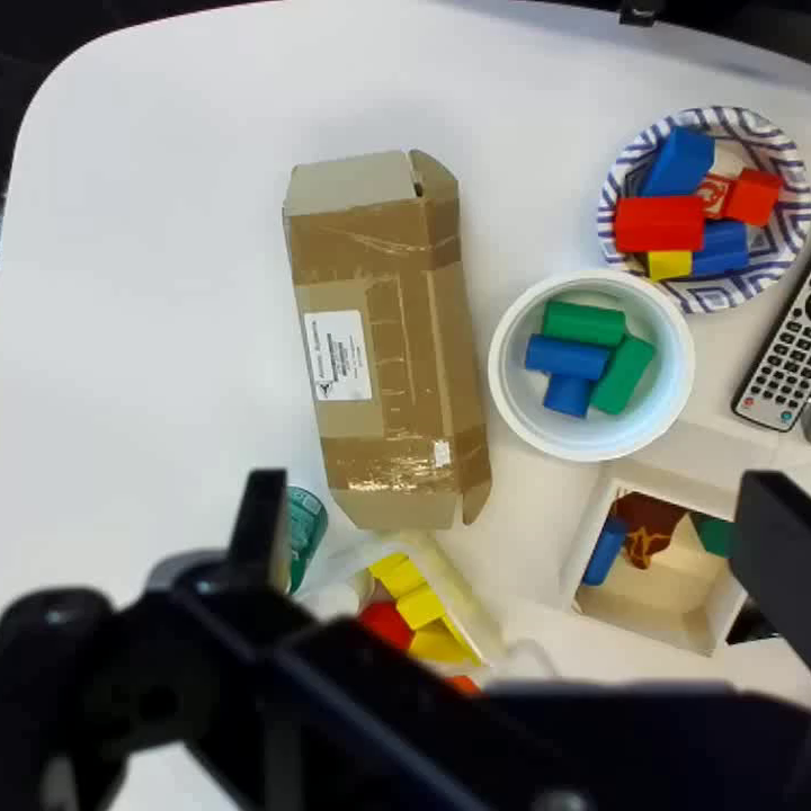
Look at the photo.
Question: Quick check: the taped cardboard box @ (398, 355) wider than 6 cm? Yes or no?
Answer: Yes.

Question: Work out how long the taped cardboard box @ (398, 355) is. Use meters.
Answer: It comes to about 0.313 m.

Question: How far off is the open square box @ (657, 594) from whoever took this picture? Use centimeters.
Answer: 73.6 cm, roughly.

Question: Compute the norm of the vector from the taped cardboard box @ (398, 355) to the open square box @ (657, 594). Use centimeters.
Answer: Around 32.3 cm.

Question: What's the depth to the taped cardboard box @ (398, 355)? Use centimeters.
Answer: The depth is 65.9 cm.

